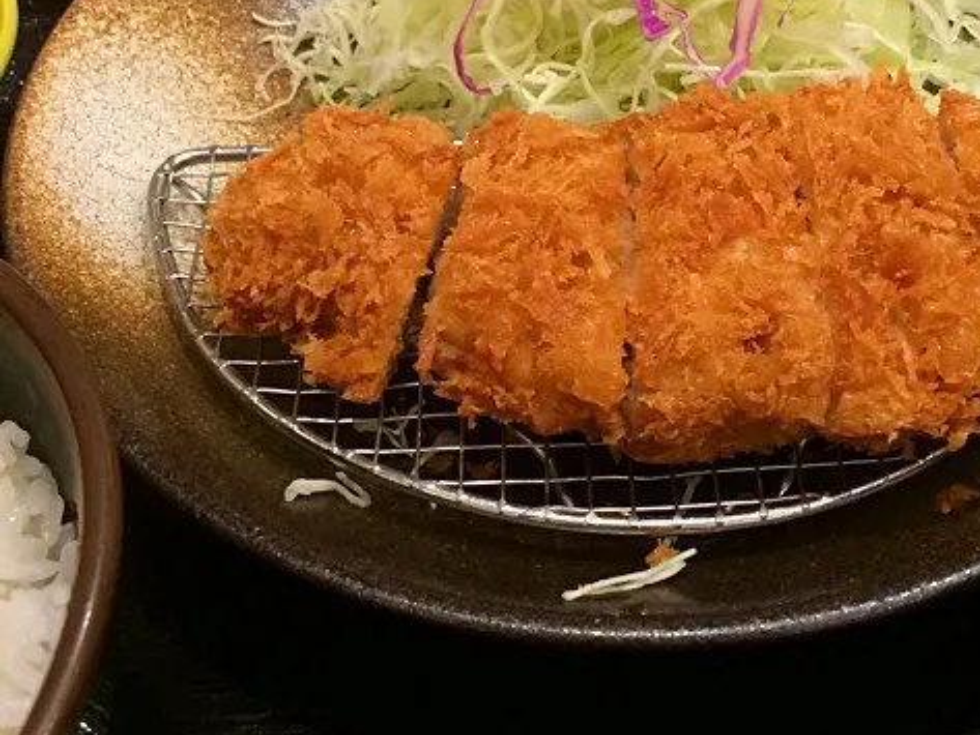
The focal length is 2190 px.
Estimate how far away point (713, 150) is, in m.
0.385
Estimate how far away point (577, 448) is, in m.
0.377
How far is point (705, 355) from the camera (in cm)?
35.9
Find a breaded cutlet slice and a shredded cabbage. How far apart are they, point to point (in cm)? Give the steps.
Breaded cutlet slice: pixel (722, 284), depth ≈ 36.7 cm
Shredded cabbage: pixel (593, 15), depth ≈ 44.0 cm
Offset across the image ≈ 5.7 cm
Depth offset = 44.0 − 36.7 = 7.3 cm
Distance = √(offset across the image² + depth offset²) = √(5.7² + 7.3²) = 9.3 cm
